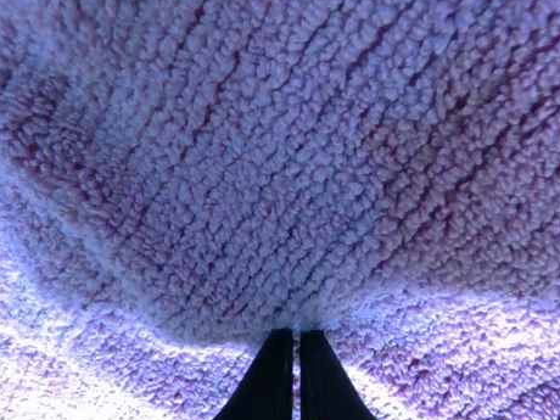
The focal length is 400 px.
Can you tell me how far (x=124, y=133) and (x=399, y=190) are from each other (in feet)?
0.163

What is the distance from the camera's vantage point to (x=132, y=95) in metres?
0.067

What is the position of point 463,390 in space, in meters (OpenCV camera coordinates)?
(0.040, 0.039, 0.085)

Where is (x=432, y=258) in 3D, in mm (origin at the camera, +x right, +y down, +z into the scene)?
(27, 9, 68)

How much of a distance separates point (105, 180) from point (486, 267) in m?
0.072

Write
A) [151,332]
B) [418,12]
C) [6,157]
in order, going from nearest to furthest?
[418,12] < [6,157] < [151,332]

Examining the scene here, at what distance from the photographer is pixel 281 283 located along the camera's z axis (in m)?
0.079

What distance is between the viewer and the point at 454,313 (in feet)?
0.243

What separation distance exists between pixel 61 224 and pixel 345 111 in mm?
61

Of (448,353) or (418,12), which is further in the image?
(448,353)

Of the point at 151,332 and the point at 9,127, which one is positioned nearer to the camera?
the point at 9,127

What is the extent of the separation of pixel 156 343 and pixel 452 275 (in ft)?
0.234

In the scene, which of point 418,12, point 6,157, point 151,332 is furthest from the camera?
point 151,332

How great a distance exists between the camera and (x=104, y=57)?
0.213 ft

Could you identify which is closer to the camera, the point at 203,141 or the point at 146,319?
the point at 203,141

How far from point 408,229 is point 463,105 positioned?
0.022m

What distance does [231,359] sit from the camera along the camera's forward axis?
94 mm

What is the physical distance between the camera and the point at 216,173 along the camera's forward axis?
0.235ft

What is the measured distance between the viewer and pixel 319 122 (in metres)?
0.064

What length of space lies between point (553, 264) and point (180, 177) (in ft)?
0.218

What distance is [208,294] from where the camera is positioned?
0.083 meters

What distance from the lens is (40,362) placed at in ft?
0.359

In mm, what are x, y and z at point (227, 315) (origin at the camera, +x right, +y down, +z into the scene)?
(-11, 23, 85)
